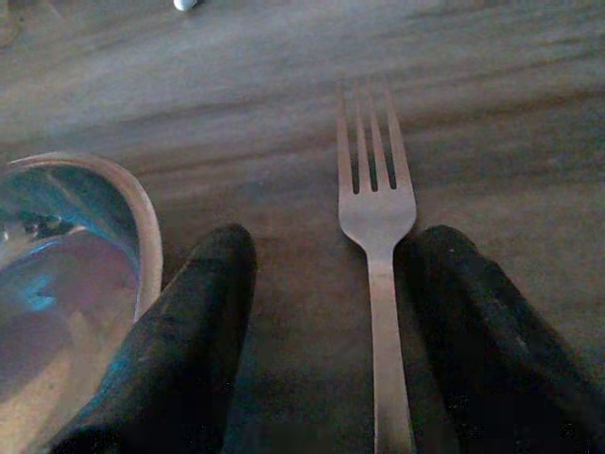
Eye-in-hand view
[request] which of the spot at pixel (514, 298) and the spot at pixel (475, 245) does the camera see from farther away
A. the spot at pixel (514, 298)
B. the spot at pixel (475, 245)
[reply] B
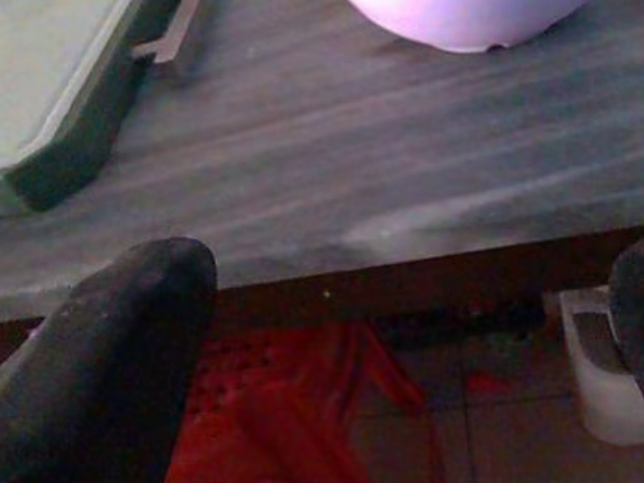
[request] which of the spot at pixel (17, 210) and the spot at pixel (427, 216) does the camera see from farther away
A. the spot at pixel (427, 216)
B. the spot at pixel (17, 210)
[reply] B
